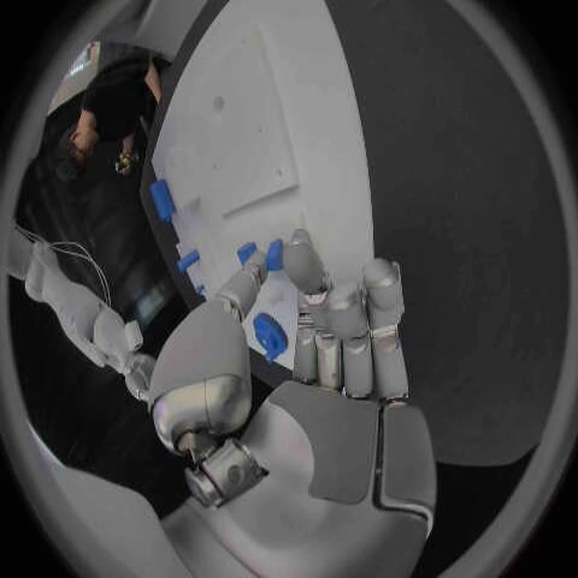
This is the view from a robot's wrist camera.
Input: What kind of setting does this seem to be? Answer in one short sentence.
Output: It looks like an indoor robotics workspace with a table and a dark floor.
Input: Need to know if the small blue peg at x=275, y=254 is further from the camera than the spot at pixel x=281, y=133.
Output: yes
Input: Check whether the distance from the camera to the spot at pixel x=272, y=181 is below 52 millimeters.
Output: no
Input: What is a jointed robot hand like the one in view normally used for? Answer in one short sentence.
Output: It is normally used for grasping and handling objects.
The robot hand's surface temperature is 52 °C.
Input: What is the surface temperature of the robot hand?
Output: 52 °C
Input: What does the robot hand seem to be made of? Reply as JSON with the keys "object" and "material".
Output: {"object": "robot hand", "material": "metal and plastic"}
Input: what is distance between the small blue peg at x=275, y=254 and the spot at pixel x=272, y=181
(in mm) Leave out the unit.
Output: 48
